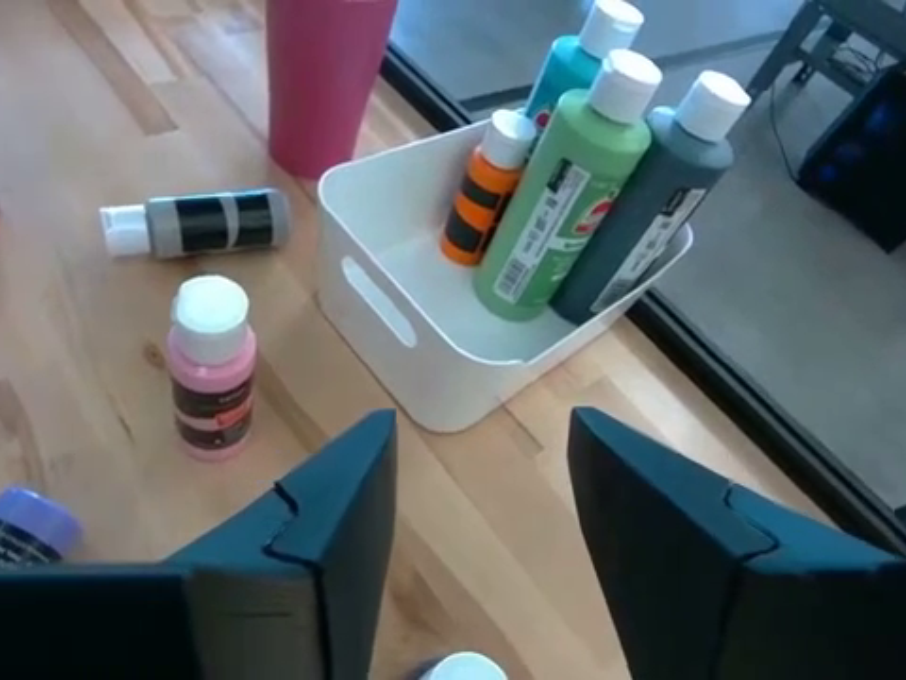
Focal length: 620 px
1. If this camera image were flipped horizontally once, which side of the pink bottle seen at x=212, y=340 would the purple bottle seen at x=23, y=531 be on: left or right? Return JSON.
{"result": "right"}
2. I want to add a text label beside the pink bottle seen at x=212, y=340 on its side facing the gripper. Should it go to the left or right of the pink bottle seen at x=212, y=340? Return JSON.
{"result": "right"}
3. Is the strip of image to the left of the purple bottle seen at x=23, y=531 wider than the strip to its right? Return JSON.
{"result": "no"}
